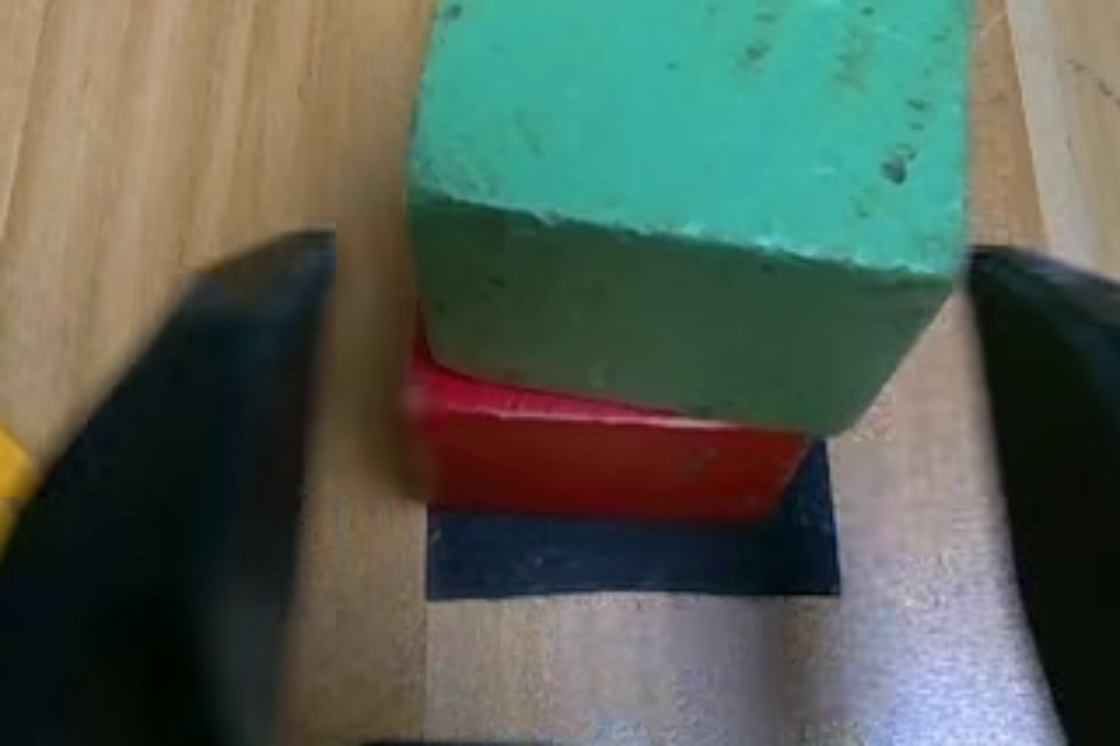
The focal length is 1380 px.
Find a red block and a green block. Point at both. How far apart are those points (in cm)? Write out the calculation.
Red block: at (502, 446), depth ≈ 14.1 cm
Green block: at (687, 173), depth ≈ 9.2 cm
Gap in the image plane ≈ 3.0 cm
Depth gap = 14.1 − 9.2 = 4.9 cm
Straight-line distance = √(gap in the image plane² + depth gap²) = √(3.0² + 4.9²) = 5.7 cm
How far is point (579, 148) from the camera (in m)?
0.09
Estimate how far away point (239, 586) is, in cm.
8.4
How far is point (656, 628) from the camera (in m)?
0.16
